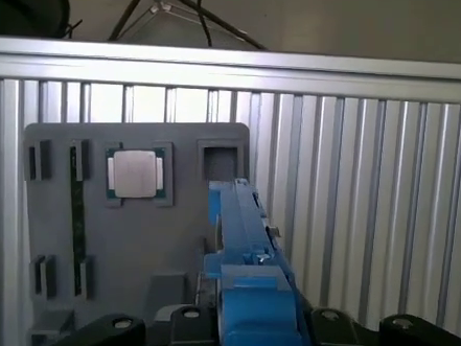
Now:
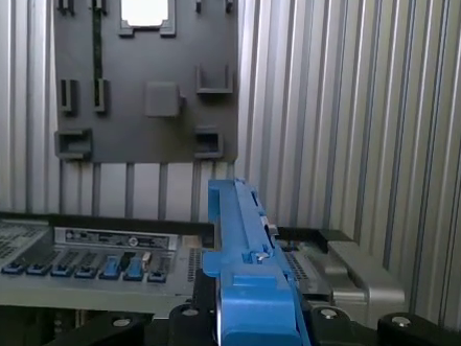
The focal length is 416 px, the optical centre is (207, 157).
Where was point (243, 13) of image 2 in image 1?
[255, 171]
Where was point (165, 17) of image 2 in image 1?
[160, 186]
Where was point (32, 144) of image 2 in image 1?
[3, 328]
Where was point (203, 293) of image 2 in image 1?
on the gripper
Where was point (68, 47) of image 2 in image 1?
[44, 218]
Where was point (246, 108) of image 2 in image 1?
hidden
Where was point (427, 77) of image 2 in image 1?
out of view
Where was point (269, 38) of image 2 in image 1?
[286, 200]
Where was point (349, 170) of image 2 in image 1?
out of view
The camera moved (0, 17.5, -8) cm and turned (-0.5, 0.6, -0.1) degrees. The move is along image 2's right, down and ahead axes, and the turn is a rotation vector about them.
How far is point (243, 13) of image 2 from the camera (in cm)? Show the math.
Match in image 1: (255, 171)
Lens distortion: small
Corrected for the turn = (255, 171) rotated by (0.5, -0.6, 0.1) degrees = (251, 167)
Parallax in y = 167 − 13 = 154 px
Pixels from centre = 167 − 157 = 10 px
Depth = (focal length × move down − pixels from centre × move ahead) / parallax = (416 × 17.5 − 10 × (-8)) / 154 = (7280 − (-80)) / 154 = 7360 / 154 = 47.8 cm
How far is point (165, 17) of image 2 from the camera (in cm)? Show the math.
Match in image 1: (160, 186)
Lens distortion: small
Corrected for the turn = (160, 186) rotated by (0.5, -0.6, 0.1) degrees = (156, 182)
Parallax in y = 182 − 17 = 165 px
Pixels from centre = 182 − 157 = 25 px
Depth = (focal length × move down − pixels from centre × move ahead) / parallax = (416 × 17.5 − 25 × (-8)) / 165 = (7280 − (-200)) / 165 = 7480 / 165 = 45.3 cm
